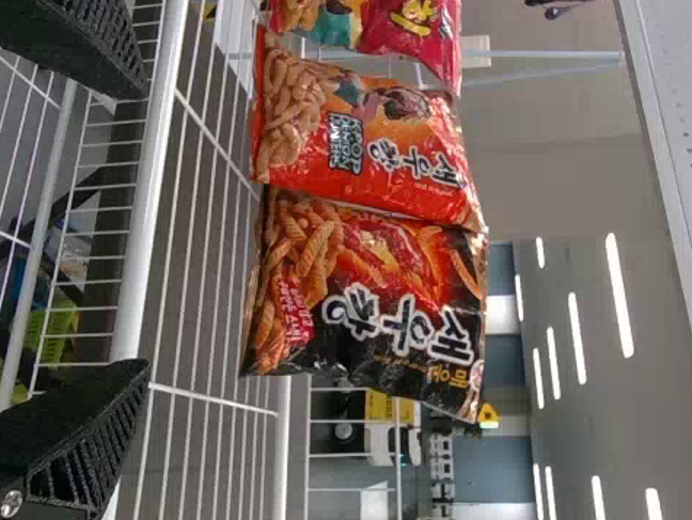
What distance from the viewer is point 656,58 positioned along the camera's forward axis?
54.0cm

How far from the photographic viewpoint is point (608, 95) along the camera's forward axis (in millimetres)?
1607

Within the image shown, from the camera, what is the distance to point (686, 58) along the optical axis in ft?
1.75

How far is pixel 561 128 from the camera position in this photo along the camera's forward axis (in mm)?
1617

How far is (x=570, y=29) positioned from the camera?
5.566ft

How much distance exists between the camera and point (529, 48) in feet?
5.61

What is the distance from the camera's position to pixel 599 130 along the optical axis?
5.230ft

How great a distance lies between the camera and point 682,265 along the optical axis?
0.48 m
